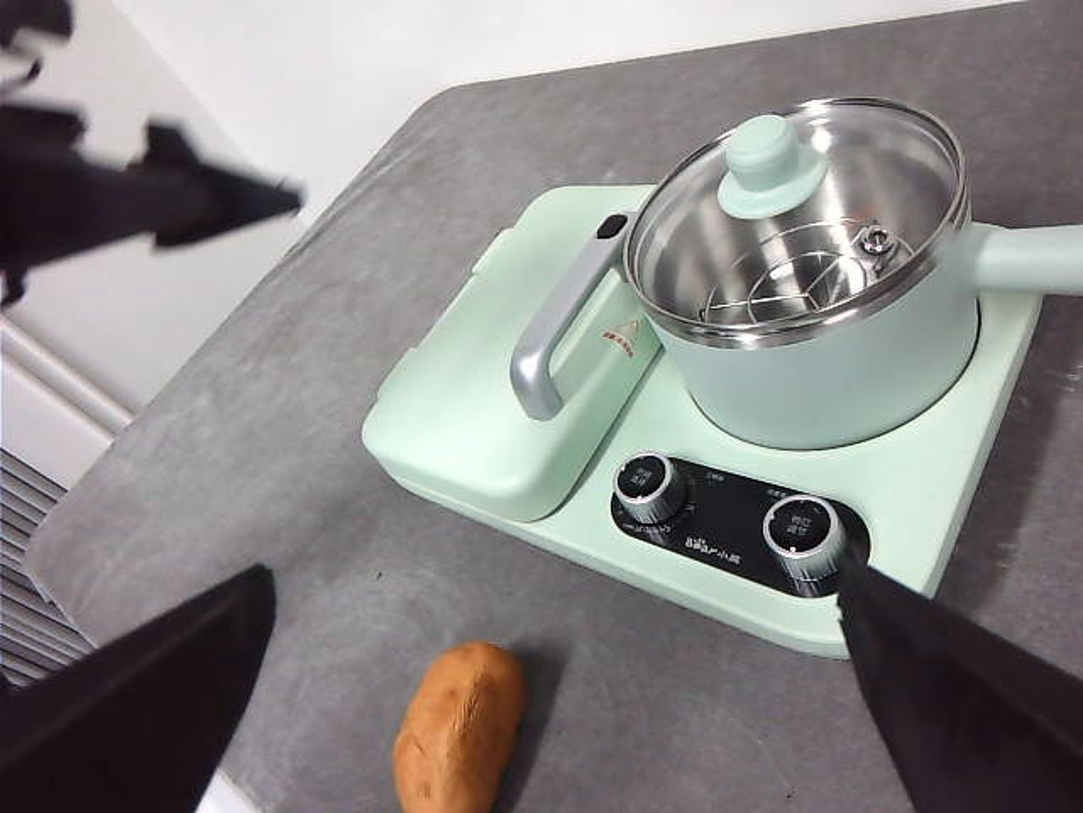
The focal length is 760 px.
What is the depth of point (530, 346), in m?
0.421
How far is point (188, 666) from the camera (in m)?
0.098
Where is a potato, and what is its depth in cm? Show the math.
Pixel: (462, 729)
Edges: (405, 716), (513, 746)
Size in pixels = √((513 − 405)² + (746 − 716)²) = 112 px
Actual size ≈ 5.9 cm
Distance from the camera = focal length × actual size / size in pixels = 760 × 5.9 / 112 = 40.0 cm
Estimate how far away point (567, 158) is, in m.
0.798
